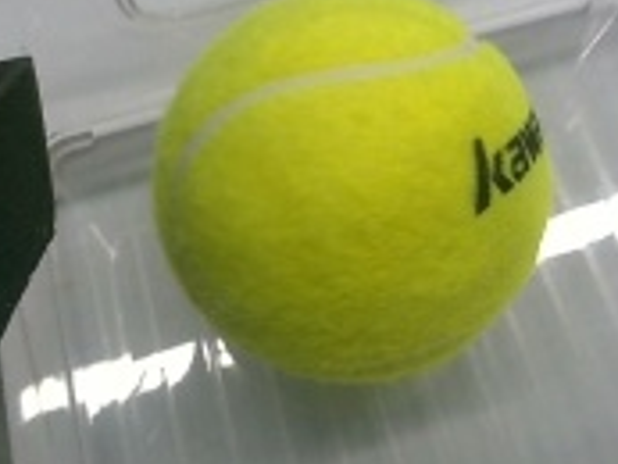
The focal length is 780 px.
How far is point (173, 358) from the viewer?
0.15 m

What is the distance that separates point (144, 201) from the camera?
16.8 centimetres

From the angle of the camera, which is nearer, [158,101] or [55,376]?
[55,376]

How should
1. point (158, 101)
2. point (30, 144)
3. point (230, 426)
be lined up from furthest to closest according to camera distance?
point (158, 101) → point (230, 426) → point (30, 144)

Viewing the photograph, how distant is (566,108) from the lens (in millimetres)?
174

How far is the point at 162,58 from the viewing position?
0.18 metres

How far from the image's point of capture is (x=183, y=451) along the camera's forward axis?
14.9 centimetres

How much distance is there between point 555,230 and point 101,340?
96 millimetres

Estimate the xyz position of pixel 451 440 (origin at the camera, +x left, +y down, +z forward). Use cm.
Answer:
(-2.7, 3.9, 14.9)

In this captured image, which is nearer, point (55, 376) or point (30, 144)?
point (30, 144)

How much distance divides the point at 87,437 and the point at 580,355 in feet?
0.32

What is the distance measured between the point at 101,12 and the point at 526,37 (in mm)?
103

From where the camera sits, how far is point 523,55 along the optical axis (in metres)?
0.18

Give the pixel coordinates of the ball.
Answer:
[351,183]

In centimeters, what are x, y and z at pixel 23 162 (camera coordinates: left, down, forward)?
(3.5, -0.8, 9.3)

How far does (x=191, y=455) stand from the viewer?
5.88 inches

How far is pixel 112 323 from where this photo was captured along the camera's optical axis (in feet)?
0.52

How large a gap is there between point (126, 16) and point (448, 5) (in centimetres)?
7.8
